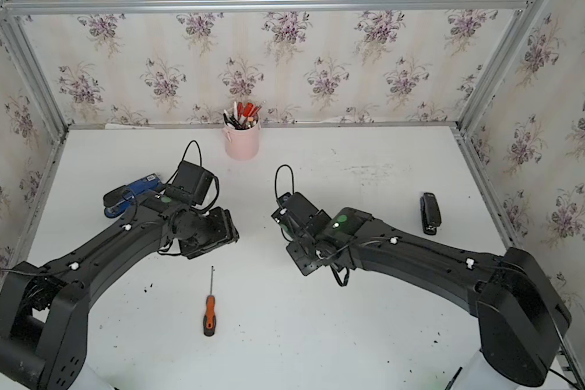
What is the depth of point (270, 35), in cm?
106.5
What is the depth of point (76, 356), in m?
0.47
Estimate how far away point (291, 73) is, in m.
1.14
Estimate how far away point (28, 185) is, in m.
1.11
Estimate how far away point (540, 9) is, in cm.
96.8
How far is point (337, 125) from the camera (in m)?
1.27
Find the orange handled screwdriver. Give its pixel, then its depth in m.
(210, 320), 0.852 m
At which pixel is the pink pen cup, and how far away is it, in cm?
(240, 144), 114.0 cm
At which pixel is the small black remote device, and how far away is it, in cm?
(430, 208), 101.1 cm
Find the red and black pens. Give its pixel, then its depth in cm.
(243, 116), 111.0 cm
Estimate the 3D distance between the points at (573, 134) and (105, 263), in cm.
94.8
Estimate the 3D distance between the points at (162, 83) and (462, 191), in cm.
83.9
